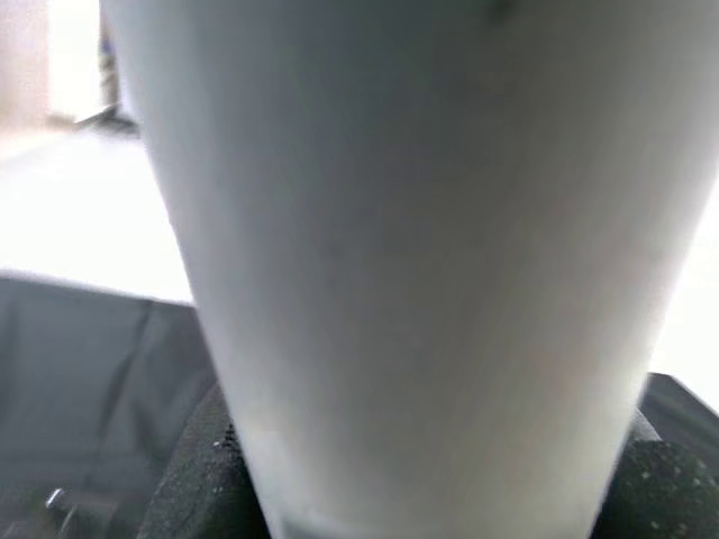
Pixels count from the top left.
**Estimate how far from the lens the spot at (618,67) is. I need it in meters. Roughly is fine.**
0.04 m

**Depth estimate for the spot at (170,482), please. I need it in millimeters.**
66 mm

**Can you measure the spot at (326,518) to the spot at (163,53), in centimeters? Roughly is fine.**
6 cm

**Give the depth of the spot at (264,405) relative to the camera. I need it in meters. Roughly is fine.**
0.06 m

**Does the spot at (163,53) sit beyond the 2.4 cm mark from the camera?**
Yes

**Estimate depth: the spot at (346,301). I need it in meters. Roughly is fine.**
0.05 m

